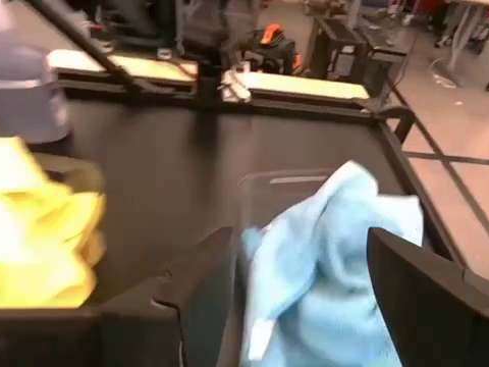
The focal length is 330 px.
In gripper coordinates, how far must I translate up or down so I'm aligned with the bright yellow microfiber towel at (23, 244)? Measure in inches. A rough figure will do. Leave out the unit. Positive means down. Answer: 3
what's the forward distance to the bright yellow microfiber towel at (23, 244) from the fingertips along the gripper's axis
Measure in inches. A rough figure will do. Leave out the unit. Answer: 5
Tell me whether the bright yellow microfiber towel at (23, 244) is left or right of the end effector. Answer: left
